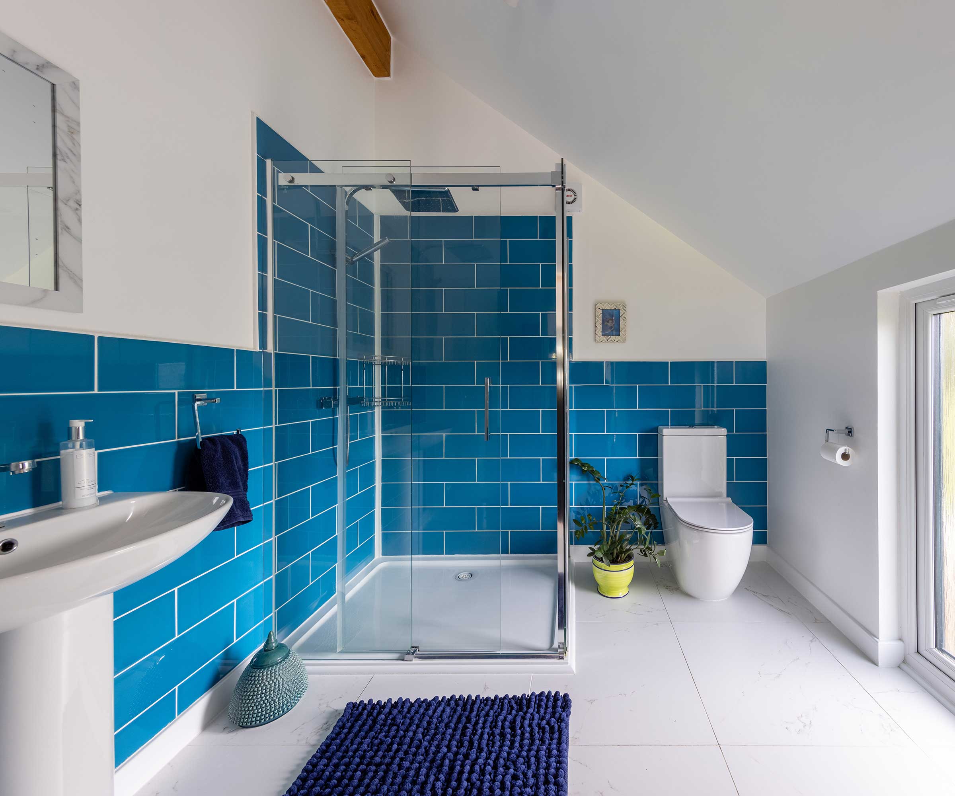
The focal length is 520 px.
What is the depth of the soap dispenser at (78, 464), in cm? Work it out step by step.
Edges: (77, 419), (79, 507)
Real size: about 18.9 cm
Size in the image = sqrt((79 - 77)^2 + (507 - 419)^2) = 88 px
Depth = focal length * real size / size in the image = 520 * 18.9 / 88 = 111.7 cm
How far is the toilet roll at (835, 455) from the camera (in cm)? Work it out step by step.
Edges: (820, 448), (853, 458)
Real size: about 14.2 cm
Size in the image = sqrt((853 - 820)^2 + (458 - 448)^2) = 34 px
Depth = focal length * real size / size in the image = 520 * 14.2 / 34 = 217.2 cm
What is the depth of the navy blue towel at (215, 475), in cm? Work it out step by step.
Edges: (214, 435), (221, 530)
Real size: about 29.1 cm
Size in the image = sqrt((221 - 214)^2 + (530 - 435)^2) = 95 px
Depth = focal length * real size / size in the image = 520 * 29.1 / 95 = 159.3 cm
